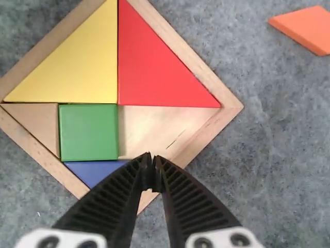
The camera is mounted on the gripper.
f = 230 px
> Find the true width of the green square seen at (88, 132). [cm] Just the number.
4
> Estimate the distance between the camera and the orange parallelogram seen at (306, 26). [cm] Just the number.
17
> Camera distance of the square wooden tray seen at (227, 110)? [cm] Just the number.
16
